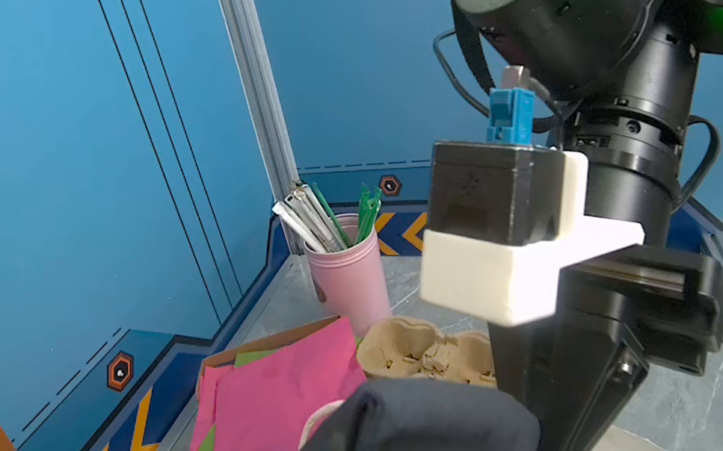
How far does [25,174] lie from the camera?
0.541m

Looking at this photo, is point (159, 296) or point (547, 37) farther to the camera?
point (159, 296)

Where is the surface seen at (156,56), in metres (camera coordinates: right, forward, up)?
(-0.298, 0.713, 0.232)

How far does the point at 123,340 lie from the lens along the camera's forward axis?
2.215ft

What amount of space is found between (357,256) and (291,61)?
38.9cm

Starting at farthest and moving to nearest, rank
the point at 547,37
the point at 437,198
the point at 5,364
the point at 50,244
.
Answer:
1. the point at 50,244
2. the point at 5,364
3. the point at 547,37
4. the point at 437,198

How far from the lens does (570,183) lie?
5.68 inches

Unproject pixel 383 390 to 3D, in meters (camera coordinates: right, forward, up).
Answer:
(0.004, 0.096, -0.028)

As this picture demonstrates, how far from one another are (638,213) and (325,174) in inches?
32.26

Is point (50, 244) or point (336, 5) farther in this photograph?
point (336, 5)

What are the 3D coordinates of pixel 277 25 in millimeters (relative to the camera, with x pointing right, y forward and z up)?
(-151, 869, 337)

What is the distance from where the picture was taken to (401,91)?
33.99 inches

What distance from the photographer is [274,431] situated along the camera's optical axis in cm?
62.2

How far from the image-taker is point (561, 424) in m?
0.189

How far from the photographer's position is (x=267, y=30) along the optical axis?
881 mm

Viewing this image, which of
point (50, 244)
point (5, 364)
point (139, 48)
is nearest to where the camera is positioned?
point (5, 364)

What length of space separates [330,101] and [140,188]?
0.372 metres

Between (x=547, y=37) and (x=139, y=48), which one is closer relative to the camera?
(x=547, y=37)

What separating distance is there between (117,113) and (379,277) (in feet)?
1.366

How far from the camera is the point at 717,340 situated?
19.9 centimetres

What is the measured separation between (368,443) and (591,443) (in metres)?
0.153

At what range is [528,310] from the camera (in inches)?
5.37

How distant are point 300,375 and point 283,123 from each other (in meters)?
0.470
